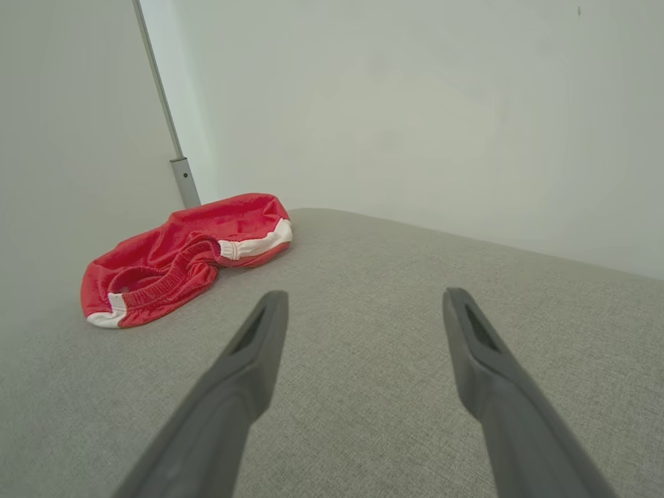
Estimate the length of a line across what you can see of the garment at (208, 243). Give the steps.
Actual size ~ 25.3 cm
Edges: (82, 309), (282, 205)
Apparent size = sqrt((282 - 82)**2 + (309 - 205)**2) = 225 px
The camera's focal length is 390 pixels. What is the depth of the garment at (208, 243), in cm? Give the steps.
Distance from the camera = focal length * actual size / apparent size = 390 * 25.3 / 225 = 43.9 cm
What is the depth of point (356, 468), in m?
0.210
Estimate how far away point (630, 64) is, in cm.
43.3
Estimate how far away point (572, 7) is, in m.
0.447
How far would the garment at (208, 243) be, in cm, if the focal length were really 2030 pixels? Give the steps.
Distance from the camera = focal length * actual size / apparent size = 2030 * 25.3 / 225 = 228.3 cm
